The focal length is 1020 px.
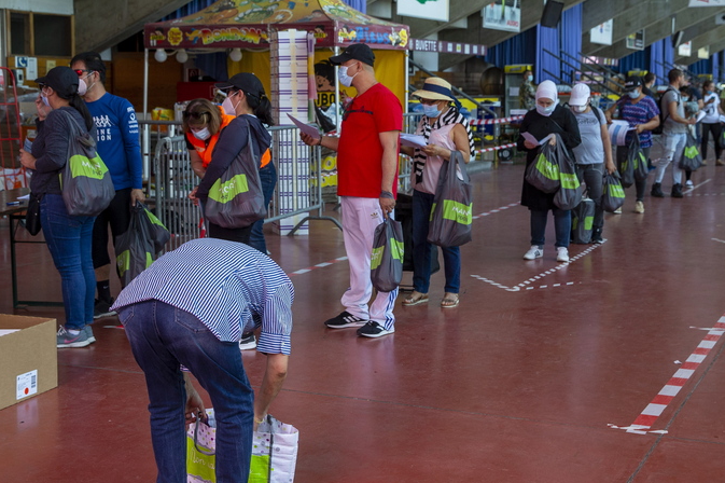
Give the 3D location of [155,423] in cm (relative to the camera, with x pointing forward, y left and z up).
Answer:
(342, 69, -61)

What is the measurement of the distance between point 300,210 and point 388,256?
4.22m

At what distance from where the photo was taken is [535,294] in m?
7.89

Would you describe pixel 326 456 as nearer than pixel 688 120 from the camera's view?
Yes

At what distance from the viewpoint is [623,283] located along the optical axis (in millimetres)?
8328

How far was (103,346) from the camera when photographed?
20.2 feet

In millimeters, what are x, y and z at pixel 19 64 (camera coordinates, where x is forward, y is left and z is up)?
(13401, 4497, 2326)

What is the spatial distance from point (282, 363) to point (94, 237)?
3.85 meters

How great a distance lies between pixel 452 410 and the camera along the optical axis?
5.01 metres

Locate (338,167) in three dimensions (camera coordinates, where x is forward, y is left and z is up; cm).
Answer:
(633, 15, 46)

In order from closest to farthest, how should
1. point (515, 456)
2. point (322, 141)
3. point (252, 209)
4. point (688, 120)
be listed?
point (515, 456)
point (252, 209)
point (322, 141)
point (688, 120)

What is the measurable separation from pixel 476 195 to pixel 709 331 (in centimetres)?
837

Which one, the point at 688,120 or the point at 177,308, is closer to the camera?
the point at 177,308

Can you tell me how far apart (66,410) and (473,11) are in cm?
1852

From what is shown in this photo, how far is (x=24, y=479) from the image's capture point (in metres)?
4.05

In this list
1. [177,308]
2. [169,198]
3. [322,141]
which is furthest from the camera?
[169,198]

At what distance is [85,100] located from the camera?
21.3 ft

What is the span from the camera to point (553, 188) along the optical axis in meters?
8.90

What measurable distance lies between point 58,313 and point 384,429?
3239 mm

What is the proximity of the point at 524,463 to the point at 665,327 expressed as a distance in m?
2.86

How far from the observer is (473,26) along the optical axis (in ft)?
77.5

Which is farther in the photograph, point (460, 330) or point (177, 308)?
point (460, 330)

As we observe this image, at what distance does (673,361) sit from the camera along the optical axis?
19.5 feet
